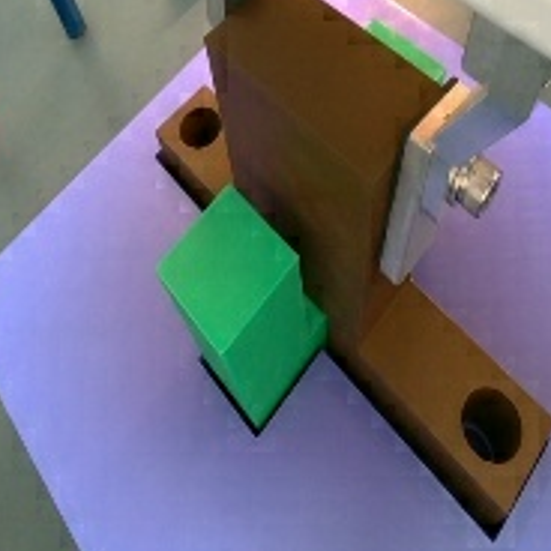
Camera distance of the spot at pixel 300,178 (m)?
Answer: Around 0.140 m
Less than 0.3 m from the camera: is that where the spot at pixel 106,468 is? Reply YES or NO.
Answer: YES
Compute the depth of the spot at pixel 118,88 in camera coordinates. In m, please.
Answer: Around 0.322 m
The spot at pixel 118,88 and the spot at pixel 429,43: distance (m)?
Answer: Around 0.207 m
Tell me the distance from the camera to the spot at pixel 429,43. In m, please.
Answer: Around 0.226 m
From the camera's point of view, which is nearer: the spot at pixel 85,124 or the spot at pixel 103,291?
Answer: The spot at pixel 103,291
